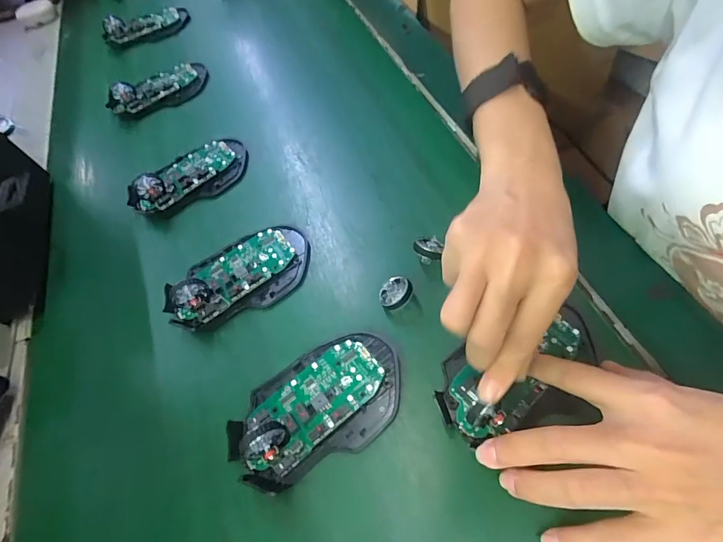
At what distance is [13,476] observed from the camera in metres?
0.297

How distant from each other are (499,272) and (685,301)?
17.3cm

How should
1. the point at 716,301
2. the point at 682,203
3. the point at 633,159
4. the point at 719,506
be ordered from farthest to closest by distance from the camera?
the point at 633,159, the point at 716,301, the point at 682,203, the point at 719,506

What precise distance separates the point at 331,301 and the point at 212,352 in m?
0.096

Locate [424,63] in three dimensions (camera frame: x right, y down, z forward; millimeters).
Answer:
(70, -229, 444)

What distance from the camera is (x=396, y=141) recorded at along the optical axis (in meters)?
0.409

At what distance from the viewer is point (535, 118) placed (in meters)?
0.246

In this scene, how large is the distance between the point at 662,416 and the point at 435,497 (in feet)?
0.432

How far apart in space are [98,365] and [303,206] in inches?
8.14

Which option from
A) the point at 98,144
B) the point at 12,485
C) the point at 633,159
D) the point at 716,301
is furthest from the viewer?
the point at 98,144

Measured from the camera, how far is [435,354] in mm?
277

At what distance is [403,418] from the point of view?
0.260 m

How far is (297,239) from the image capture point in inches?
13.83

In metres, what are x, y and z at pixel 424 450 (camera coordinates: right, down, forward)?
(0.040, 0.112, 0.251)

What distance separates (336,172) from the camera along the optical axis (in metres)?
0.396

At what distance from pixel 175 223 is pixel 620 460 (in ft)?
1.283

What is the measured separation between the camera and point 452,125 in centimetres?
39.7

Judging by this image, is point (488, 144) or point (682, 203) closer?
point (682, 203)

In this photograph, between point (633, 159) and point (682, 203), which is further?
point (633, 159)

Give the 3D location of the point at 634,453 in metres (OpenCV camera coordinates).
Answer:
(0.122, 0.082, 0.171)

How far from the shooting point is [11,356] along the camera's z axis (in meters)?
0.351

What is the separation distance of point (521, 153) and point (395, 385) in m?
0.167

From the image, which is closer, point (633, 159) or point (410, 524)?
point (410, 524)
